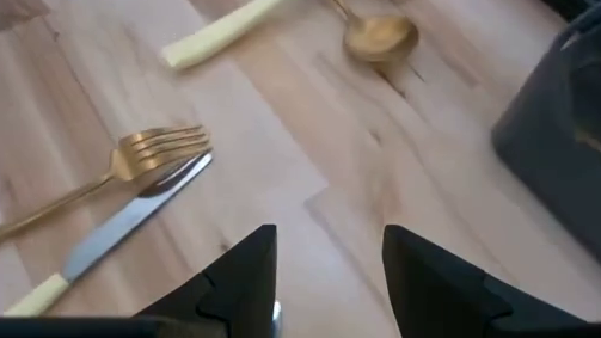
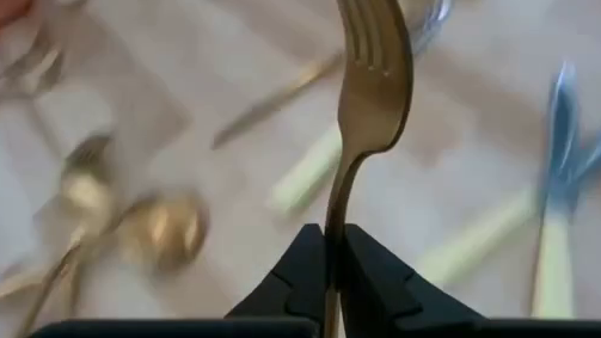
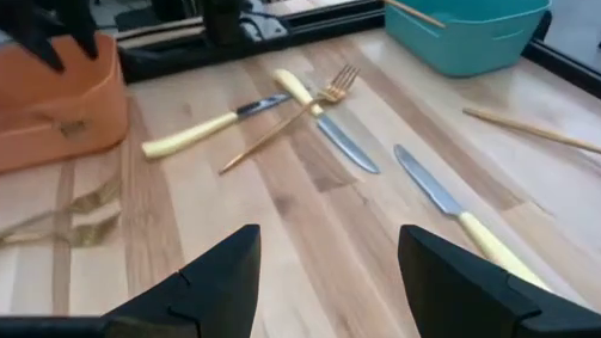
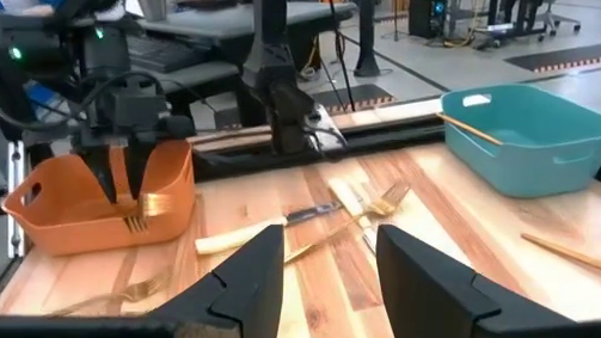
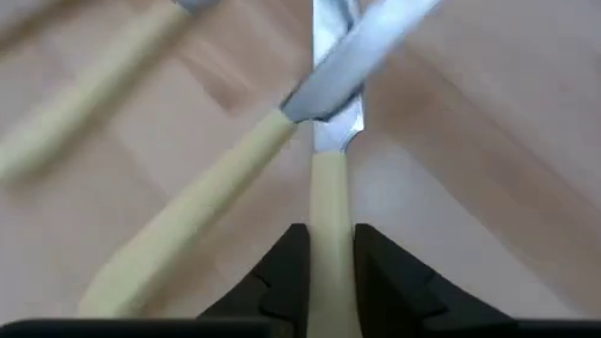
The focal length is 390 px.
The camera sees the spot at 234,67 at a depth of 174 mm.
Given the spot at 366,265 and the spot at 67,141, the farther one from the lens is the spot at 67,141.
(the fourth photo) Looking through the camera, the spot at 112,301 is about 392 mm away.
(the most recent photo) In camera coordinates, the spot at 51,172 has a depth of 165 mm.
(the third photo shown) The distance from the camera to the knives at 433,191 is 360 mm.
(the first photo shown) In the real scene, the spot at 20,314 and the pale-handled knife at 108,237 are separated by 60 mm, point to point.
